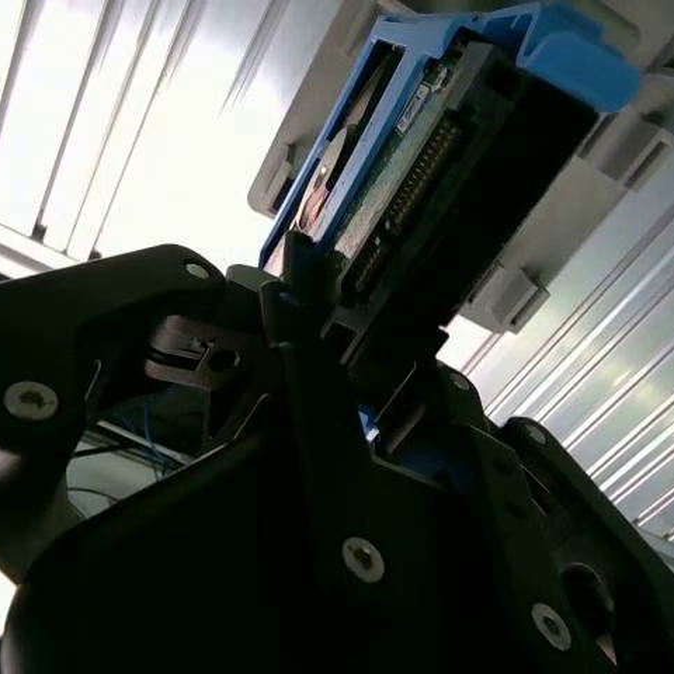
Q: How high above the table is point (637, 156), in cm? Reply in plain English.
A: Its height is 2.7 centimeters.
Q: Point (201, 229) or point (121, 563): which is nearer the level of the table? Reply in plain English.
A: Point (201, 229) is lower.
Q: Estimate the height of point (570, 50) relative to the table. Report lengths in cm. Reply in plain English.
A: Its height is 24.8 centimeters.
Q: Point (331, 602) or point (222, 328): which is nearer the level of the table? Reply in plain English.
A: Point (222, 328) is lower.
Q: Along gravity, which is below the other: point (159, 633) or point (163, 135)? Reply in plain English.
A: It's point (163, 135).
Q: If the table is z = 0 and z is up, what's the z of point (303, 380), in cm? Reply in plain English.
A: It's 27.7 centimeters up.
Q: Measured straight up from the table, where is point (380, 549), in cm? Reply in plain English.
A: It's 30.5 centimeters up.
